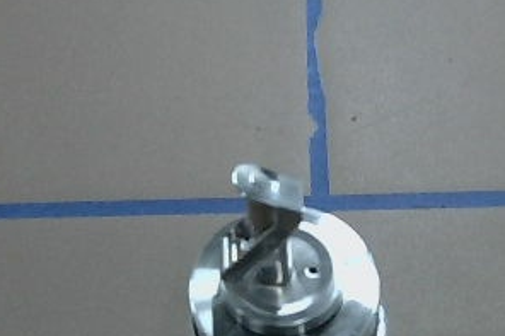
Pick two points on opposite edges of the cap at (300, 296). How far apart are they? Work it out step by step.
True span ≈ 5.1 cm
Endpoints: (200, 256), (376, 327)
Span in pixels = √((376 - 200)² + (327 - 256)²) = 190 px
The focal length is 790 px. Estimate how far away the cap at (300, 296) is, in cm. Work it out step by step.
Depth = focal length · true span / span in pixels = 790 · 5.1 / 190 = 21.2 cm
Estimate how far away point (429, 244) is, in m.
0.407
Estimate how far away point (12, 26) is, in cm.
49.6
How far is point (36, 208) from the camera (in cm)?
42.5
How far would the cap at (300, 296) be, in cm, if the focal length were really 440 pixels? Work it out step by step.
Depth = focal length · true span / span in pixels = 440 · 5.1 / 190 = 11.8 cm
